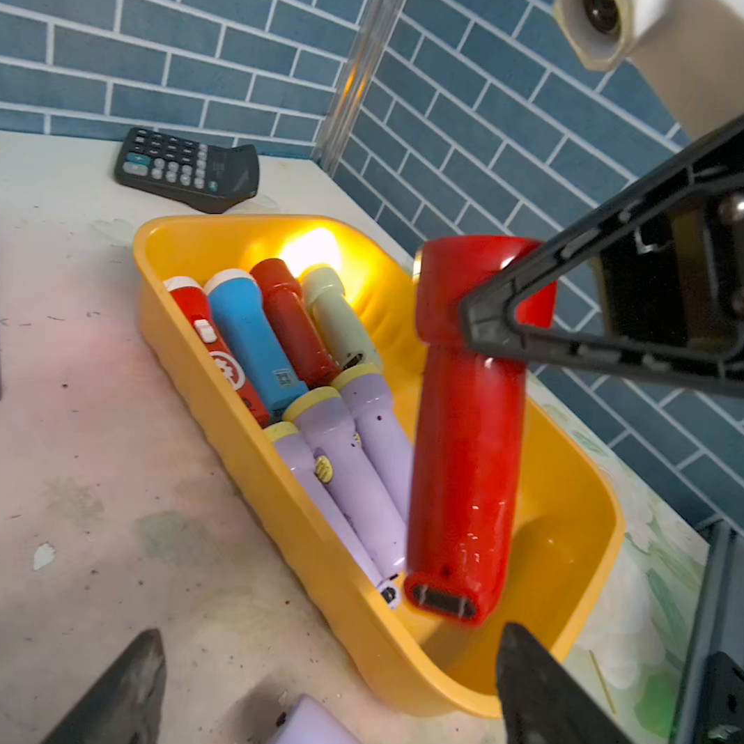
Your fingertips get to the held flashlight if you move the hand 0.043 meters right, 0.001 meters up and 0.060 meters forward.
